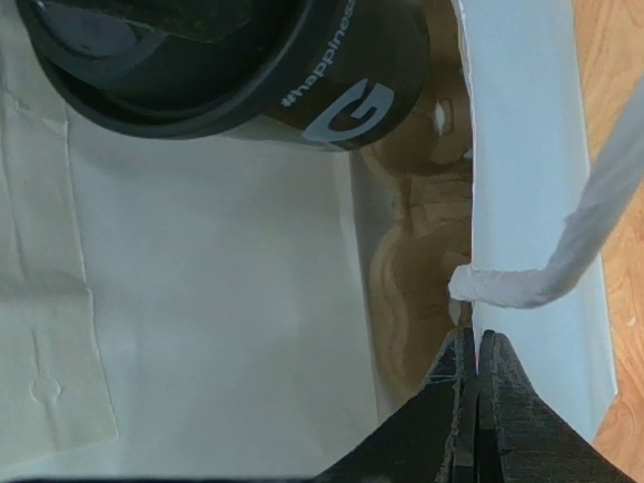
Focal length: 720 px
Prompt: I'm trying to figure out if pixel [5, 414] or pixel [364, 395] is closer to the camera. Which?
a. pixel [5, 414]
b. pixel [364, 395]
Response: a

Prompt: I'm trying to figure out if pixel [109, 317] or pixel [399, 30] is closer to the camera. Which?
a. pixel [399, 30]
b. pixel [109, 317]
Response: a

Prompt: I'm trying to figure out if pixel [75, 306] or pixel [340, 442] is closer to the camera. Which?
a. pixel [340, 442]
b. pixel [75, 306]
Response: b

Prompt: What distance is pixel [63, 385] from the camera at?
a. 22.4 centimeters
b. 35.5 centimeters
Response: a

